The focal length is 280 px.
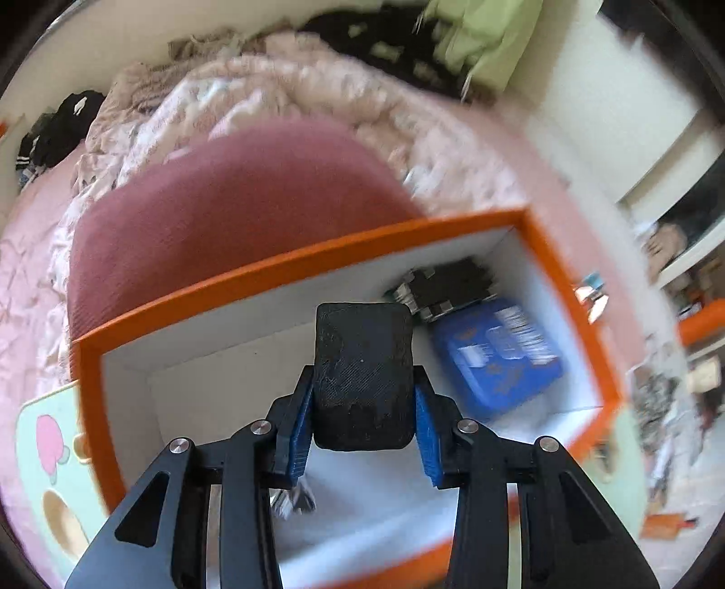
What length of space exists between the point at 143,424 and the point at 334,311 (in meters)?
0.13

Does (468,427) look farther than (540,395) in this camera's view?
No

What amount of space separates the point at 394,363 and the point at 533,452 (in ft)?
0.20

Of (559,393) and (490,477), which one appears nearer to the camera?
(490,477)

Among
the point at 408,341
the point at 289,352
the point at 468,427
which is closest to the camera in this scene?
the point at 468,427

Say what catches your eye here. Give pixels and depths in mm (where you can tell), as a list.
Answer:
- open orange box (290,267)
- black rounded block (364,376): 101 mm
- blue packet (496,354)
- mauve cushion (236,204)

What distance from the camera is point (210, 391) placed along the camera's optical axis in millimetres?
138

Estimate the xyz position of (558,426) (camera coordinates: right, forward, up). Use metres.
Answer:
(0.156, 0.167, -0.093)

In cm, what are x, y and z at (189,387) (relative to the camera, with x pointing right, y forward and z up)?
(-10.2, 13.6, -4.5)

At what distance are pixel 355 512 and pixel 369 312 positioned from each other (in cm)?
11.7

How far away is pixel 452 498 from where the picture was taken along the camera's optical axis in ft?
0.46

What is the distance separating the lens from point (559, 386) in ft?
0.57

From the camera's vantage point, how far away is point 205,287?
10.5 centimetres

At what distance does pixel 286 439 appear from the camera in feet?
0.23

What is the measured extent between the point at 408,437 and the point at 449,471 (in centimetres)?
3.7

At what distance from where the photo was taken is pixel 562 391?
6.85 inches

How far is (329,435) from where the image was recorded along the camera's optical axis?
0.10m

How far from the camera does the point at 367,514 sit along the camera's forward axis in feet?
0.43
